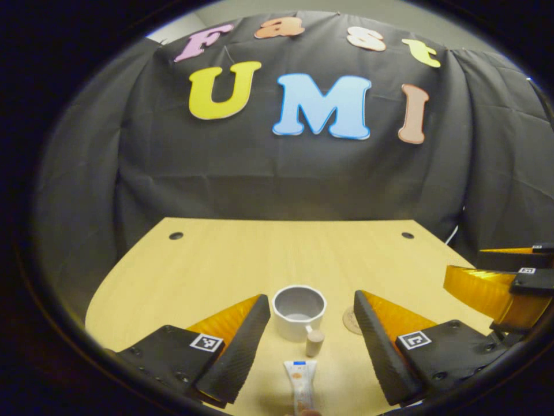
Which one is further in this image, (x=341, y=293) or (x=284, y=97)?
(x=284, y=97)

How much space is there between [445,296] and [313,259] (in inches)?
16.01

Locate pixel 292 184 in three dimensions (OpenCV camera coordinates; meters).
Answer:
(0.062, -0.107, 0.739)

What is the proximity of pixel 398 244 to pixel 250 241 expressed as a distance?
0.518 meters

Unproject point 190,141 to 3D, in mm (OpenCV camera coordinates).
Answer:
(-404, -332, 720)

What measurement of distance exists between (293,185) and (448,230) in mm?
811

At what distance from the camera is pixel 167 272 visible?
418mm

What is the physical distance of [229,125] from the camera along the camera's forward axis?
0.689m

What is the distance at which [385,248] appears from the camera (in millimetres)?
524

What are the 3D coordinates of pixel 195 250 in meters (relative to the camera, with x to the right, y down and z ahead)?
(-0.262, 0.147, 0.532)

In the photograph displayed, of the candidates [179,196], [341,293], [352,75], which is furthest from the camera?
[179,196]

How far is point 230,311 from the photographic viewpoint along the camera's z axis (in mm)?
103

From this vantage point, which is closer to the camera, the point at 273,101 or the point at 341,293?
the point at 341,293

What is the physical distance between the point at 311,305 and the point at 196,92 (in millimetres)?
952

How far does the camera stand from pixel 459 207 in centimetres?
55.8

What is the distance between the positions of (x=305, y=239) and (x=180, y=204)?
24.32 inches

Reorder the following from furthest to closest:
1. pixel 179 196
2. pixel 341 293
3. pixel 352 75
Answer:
1. pixel 179 196
2. pixel 352 75
3. pixel 341 293

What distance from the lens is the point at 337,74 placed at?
0.547 metres

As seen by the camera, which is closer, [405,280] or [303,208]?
[405,280]

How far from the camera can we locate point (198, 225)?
2.363 feet

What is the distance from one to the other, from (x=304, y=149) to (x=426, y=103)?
60.6 centimetres

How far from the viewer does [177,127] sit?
68.6 cm

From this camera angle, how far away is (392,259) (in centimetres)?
46.5
